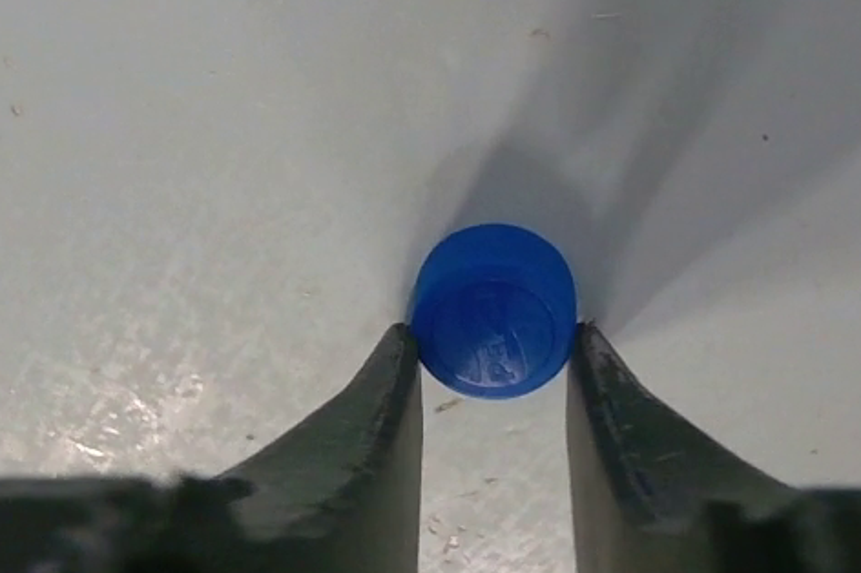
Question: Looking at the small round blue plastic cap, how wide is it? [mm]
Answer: About 29 mm.

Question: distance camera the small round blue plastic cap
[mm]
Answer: About 134 mm.

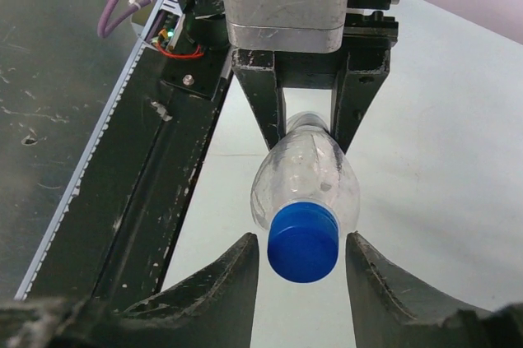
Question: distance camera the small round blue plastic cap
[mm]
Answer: About 140 mm.

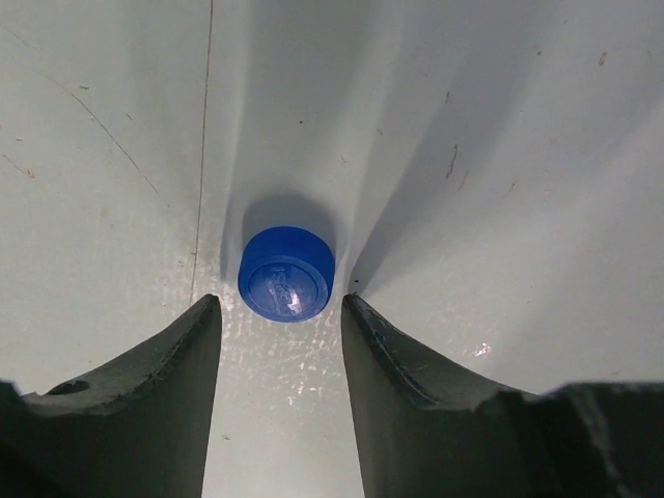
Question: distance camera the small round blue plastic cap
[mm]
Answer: About 129 mm.

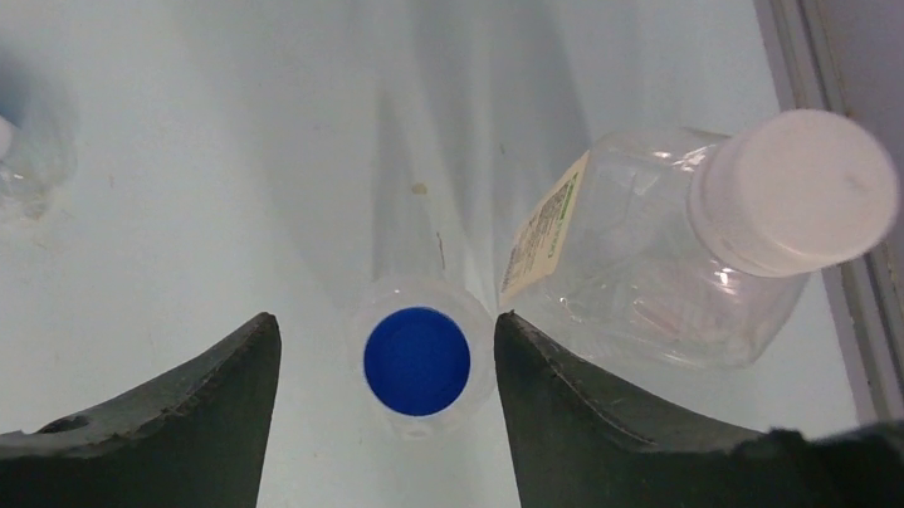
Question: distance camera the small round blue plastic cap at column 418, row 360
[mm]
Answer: About 144 mm.

